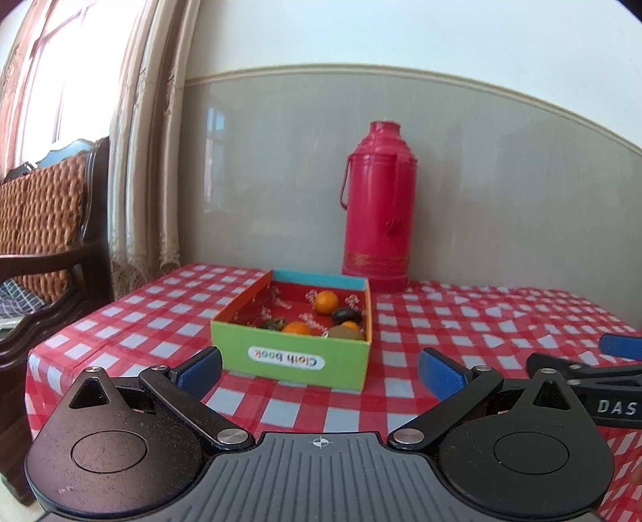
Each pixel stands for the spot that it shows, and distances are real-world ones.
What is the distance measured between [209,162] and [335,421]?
73.3cm

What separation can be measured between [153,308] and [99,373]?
1.384 ft

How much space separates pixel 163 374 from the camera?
0.09 meters

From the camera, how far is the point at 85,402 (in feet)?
0.22

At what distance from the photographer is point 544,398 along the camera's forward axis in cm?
7.4

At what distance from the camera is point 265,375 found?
0.30 metres

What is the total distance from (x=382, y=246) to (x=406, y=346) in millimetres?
245

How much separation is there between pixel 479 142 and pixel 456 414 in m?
0.78

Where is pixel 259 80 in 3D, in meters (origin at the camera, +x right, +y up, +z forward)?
(-0.165, 0.528, 0.670)

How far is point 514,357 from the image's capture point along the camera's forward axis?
350 mm

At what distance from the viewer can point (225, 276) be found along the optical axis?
2.160 ft

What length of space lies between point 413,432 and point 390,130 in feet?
2.02

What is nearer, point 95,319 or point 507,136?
point 95,319

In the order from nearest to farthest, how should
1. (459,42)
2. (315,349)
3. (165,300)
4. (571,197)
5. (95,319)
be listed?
(315,349) → (95,319) → (165,300) → (459,42) → (571,197)

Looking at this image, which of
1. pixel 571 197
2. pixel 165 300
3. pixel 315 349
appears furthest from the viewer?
pixel 571 197

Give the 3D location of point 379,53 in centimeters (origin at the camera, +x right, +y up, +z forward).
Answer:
(15.5, 58.7, 61.5)

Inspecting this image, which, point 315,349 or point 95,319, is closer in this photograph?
point 315,349

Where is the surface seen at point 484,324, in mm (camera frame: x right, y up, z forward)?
(286, -83, 465)

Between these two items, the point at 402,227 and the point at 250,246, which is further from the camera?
the point at 250,246

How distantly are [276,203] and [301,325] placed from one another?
0.46 metres

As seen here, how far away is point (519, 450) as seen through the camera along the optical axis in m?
0.05

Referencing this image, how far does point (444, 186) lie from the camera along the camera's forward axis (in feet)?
2.22

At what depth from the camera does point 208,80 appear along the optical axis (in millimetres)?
681
